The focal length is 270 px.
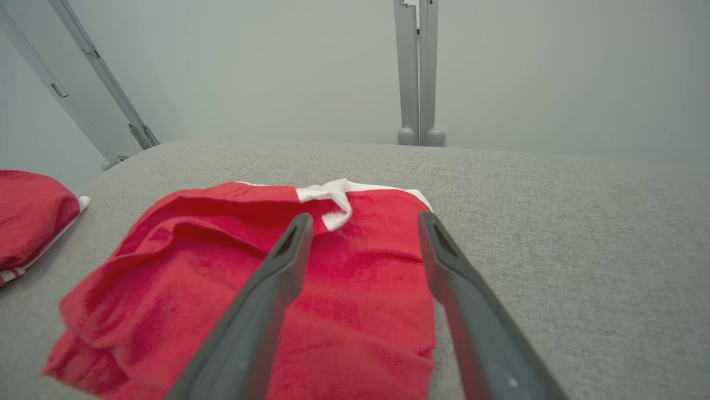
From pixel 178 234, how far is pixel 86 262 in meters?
0.205

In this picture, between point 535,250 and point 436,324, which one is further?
point 535,250

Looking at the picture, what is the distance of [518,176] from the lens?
0.802 ft

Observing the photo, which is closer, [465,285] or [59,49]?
[465,285]

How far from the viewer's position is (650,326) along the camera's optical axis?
131mm

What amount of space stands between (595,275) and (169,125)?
116.6 centimetres

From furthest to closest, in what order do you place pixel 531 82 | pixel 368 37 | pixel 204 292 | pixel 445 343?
pixel 368 37 → pixel 531 82 → pixel 445 343 → pixel 204 292

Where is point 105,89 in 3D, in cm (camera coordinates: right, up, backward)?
(-86.4, 38.1, -91.9)

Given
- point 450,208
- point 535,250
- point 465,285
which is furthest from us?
point 450,208

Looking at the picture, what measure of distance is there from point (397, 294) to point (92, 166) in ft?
3.143

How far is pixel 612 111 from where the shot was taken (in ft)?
1.496

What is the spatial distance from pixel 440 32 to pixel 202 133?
0.780 meters

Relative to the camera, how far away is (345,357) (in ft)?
0.331

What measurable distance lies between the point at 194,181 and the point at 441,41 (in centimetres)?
46.5

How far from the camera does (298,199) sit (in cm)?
13.2

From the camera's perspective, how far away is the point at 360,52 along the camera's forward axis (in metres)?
0.552

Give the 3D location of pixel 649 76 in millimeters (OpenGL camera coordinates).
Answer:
(467, 194, -406)

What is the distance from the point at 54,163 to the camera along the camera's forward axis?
2.142 feet

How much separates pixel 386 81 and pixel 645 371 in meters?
0.563

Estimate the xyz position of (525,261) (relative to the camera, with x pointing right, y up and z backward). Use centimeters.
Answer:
(10.9, -3.9, -17.2)

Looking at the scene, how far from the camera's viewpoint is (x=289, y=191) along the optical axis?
0.452 ft

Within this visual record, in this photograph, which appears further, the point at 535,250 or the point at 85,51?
the point at 85,51

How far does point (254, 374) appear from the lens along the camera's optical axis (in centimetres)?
6.1
